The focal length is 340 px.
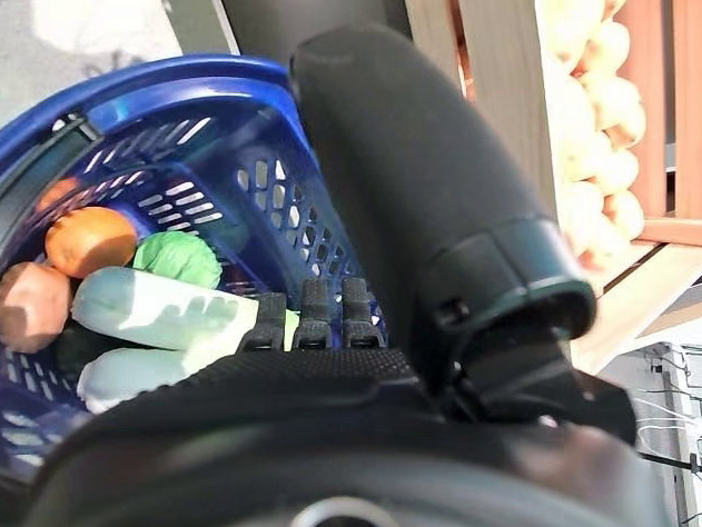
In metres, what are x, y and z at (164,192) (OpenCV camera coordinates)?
(-0.205, -0.078, 0.370)

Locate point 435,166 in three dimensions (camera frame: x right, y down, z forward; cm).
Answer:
(1.5, -1.8, 6.2)

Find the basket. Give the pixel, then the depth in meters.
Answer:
(162, 120), 0.207 meters

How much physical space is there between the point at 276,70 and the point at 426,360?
0.248m

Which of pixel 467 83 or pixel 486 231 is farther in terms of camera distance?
pixel 467 83

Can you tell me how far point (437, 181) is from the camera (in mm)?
60

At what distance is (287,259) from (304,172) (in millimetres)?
139

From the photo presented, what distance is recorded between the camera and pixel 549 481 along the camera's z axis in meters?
0.047

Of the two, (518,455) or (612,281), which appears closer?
(518,455)

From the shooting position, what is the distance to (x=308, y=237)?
0.360 m

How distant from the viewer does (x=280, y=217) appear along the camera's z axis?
352 millimetres

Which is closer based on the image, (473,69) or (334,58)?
(334,58)

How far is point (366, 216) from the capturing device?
0.068 meters

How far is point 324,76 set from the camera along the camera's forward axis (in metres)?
0.077

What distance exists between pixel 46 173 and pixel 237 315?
248 millimetres

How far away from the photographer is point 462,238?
0.183ft

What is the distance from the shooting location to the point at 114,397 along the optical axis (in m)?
0.297

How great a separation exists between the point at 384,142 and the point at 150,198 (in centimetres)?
39.9
